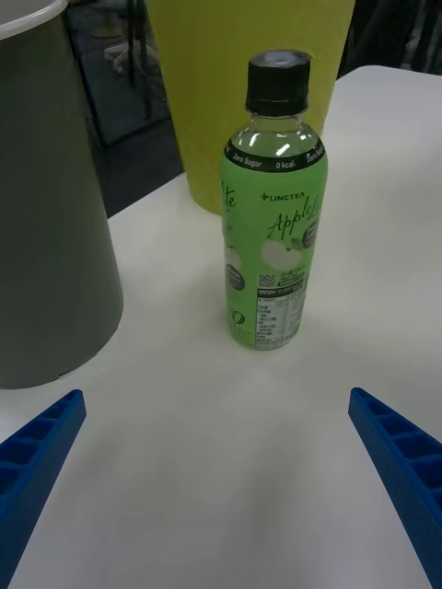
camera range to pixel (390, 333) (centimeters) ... 31
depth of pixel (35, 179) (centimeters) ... 19
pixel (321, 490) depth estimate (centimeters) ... 23
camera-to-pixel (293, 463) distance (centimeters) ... 24
